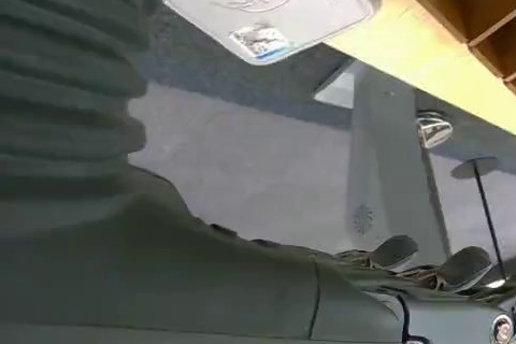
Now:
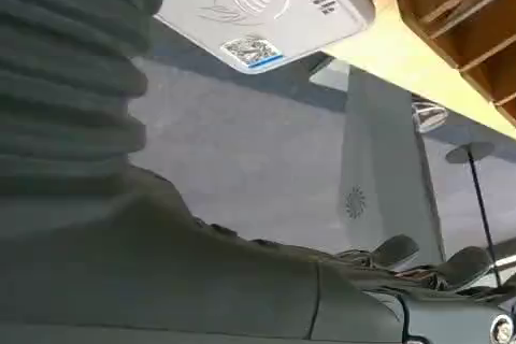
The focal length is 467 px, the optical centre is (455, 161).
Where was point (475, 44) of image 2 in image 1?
[482, 18]
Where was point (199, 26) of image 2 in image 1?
[209, 12]
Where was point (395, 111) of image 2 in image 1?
[399, 123]
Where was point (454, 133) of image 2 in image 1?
[459, 148]
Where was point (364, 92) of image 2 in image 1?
[369, 107]
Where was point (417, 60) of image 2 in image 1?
[424, 53]
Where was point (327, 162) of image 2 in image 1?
[334, 181]
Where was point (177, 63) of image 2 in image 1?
[185, 86]
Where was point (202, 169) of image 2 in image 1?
[210, 191]
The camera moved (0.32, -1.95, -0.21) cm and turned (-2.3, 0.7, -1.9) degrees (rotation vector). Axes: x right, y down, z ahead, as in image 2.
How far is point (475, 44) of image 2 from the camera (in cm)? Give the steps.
In image 1: (482, 18)
Lens distortion: small
With the camera's turn undone = (482, 18) rotated by (2.3, -0.7, 1.9) degrees = (482, -2)
Disparity in y = -2 - 44 = -46 px
Pixels from centre = -2 - 161 = -163 px
Depth = (focal length * move down - pixels from centre * move ahead) / disparity = (467 * (-1.95) - (-163) * (-0.21)) / (-46) = (-910.65 - 34.23) / (-46) = -944.88 / (-46) = 20.5 cm
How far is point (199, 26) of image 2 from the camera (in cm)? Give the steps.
In image 1: (209, 12)
Lens distortion: small
With the camera's turn undone = (209, 12) rotated by (2.3, -0.7, 1.9) degrees = (204, -18)
Disparity in y = -18 - 26 = -44 px
Pixels from centre = -18 - 161 = -179 px
Depth = (focal length * move down - pixels from centre * move ahead) / disparity = (467 * (-1.95) - (-179) * (-0.21)) / (-44) = (-910.65 - 37.59) / (-44) = -948.24 / (-44) = 21.6 cm
